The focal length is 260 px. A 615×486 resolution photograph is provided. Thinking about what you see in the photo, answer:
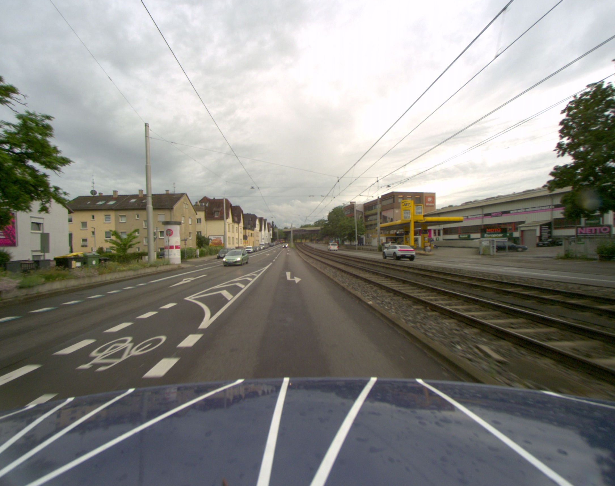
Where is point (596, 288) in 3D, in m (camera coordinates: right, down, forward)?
(10.43, 1.68, 10.29)

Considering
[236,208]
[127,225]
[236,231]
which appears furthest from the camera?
[236,208]

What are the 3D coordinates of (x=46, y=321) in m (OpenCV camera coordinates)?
(-6.70, 2.02, 6.04)

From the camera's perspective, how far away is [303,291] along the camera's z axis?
975 centimetres

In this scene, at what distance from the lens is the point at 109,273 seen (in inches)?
529

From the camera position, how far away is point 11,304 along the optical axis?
773 centimetres

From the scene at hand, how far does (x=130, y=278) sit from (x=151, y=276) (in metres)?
1.69

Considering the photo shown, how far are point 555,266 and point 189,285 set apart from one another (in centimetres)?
2433

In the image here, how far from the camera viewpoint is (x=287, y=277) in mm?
14245

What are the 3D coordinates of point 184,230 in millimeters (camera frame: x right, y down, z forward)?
(-21505, -2065, 43280)

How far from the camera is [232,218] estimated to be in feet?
216

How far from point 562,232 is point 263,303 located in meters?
60.2

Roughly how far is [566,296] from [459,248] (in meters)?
38.7

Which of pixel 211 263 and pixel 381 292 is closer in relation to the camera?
pixel 381 292

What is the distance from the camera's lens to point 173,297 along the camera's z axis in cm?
897

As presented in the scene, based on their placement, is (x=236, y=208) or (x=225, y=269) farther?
(x=236, y=208)

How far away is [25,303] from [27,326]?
4078mm

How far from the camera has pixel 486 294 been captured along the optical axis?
9.52m

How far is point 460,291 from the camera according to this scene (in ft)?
32.8

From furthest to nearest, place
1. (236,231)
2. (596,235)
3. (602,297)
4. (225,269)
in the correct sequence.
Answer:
(236,231), (596,235), (225,269), (602,297)

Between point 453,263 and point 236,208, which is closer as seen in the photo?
point 453,263

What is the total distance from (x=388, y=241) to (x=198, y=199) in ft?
161

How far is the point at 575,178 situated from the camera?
17032 millimetres
